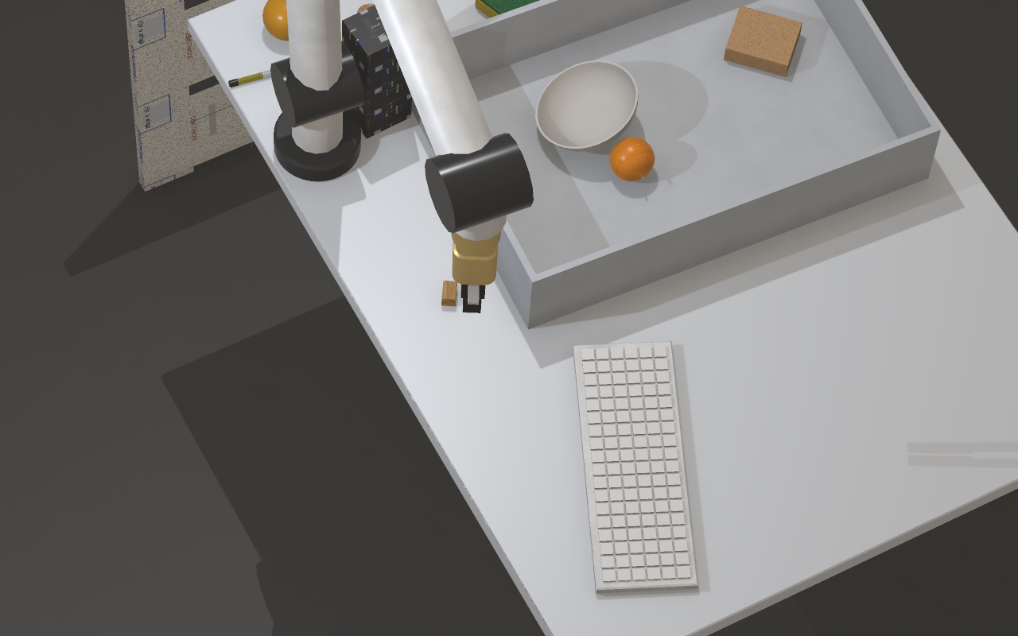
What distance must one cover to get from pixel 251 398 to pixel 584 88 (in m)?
0.86

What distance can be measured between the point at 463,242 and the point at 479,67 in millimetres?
796

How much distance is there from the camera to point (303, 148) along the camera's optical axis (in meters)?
4.96

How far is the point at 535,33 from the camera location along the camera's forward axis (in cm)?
504.8

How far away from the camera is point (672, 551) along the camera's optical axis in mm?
4701

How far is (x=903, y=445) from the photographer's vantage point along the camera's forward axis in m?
4.81

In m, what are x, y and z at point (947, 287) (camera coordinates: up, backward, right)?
(0.041, -4.937, 0.585)

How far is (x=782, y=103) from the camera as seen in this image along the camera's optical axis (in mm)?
5073

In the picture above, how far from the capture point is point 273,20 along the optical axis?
5.05 metres

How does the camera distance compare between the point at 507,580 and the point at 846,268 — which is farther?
the point at 507,580

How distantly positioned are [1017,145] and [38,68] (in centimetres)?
156.5

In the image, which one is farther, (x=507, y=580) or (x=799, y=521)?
(x=507, y=580)

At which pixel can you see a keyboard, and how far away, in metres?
[635, 467], 4.762 metres

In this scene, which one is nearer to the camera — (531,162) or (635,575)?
(635,575)

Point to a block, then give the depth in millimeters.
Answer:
[448,293], 4878 millimeters

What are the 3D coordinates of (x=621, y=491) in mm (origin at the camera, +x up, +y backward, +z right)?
(-223, -4741, 144)

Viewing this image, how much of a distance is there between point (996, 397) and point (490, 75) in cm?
82.6

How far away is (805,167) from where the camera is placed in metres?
5.02

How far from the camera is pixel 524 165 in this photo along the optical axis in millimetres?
4205
